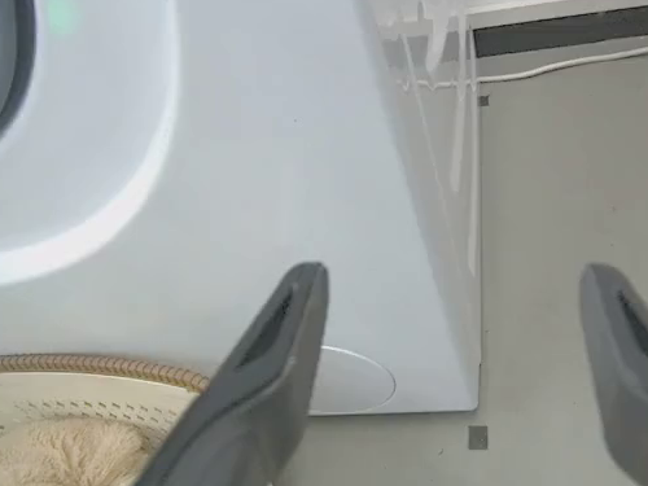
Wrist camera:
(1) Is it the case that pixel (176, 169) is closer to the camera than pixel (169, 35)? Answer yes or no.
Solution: No
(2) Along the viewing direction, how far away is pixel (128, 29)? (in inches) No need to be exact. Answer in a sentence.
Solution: I'd say 12 in.
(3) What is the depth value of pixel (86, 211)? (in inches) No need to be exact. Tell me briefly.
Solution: 16 in.
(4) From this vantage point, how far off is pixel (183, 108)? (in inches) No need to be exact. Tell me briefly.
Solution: Roughly 12 in.
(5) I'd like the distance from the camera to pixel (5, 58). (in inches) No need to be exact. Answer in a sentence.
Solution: Its depth is about 13 in.
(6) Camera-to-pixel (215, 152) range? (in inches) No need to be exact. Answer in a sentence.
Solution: It's about 13 in away.
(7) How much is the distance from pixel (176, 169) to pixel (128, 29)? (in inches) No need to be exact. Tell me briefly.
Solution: Approximately 3 in.
